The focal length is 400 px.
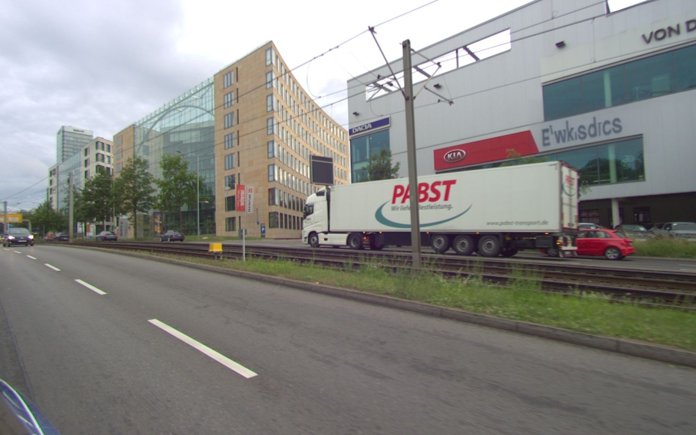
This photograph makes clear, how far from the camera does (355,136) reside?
4746 cm

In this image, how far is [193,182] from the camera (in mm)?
54841

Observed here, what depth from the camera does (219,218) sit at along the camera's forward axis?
223 ft

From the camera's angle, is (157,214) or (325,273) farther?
(157,214)

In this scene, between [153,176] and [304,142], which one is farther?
[304,142]

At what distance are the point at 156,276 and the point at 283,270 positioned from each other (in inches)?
147

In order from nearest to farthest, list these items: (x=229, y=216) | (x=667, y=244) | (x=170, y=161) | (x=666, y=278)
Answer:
(x=666, y=278), (x=667, y=244), (x=170, y=161), (x=229, y=216)

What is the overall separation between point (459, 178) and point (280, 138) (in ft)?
154

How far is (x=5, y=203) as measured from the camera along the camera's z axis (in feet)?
228

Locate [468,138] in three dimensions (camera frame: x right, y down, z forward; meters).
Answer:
(11.28, -7.26, 37.44)

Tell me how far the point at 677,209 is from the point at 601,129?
49.6 ft

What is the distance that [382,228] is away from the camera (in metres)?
22.4

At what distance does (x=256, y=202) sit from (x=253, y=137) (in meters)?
9.91

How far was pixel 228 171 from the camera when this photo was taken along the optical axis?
65903 millimetres

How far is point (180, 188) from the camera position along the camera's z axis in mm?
57024

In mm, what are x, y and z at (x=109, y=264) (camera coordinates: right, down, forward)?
(-8726, 1663, 14315)

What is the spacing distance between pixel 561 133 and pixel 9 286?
34.5 meters

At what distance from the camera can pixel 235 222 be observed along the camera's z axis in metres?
58.3

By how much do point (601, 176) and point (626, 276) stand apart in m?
8.71

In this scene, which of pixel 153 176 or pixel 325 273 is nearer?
pixel 325 273

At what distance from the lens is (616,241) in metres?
17.9

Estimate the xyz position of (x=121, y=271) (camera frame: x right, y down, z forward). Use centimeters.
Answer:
(-685, 160, 1186)

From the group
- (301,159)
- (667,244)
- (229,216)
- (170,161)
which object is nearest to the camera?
(667,244)
